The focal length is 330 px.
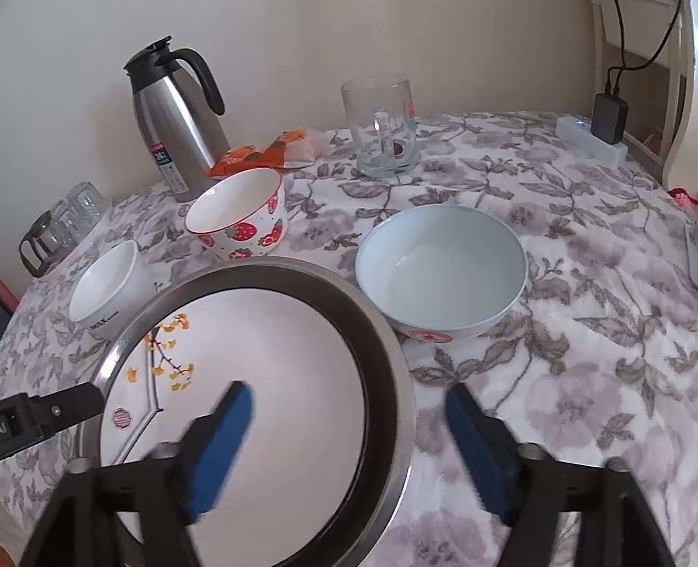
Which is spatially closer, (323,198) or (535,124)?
(323,198)

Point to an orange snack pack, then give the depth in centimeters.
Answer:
[255, 153], 45.2 centimeters

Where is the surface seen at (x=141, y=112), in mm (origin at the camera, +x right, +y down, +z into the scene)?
(-320, -272, 376)

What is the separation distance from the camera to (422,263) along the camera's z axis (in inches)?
9.51

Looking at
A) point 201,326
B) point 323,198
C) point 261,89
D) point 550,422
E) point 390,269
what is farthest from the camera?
point 261,89

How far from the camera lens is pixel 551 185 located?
1.018ft

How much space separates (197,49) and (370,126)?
39.8 cm

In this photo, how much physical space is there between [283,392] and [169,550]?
0.476 feet

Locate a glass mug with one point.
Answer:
(384,127)

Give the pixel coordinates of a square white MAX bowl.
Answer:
(107,290)

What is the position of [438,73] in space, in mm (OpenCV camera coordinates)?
(155, -367, 464)

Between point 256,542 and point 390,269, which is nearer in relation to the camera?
point 256,542

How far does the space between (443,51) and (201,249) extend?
0.498m

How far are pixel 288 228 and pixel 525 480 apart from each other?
0.334 metres

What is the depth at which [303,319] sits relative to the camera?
0.191 meters

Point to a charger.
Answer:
(603,127)

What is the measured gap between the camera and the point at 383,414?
14.2cm

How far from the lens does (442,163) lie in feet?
1.197

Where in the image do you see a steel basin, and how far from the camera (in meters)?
(386, 348), 0.163 meters

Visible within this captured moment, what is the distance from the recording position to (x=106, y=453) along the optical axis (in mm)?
148

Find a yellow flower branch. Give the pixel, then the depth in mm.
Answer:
(177, 372), 205 mm

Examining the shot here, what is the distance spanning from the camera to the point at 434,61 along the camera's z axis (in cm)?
45.0

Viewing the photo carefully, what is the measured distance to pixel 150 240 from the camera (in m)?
0.424
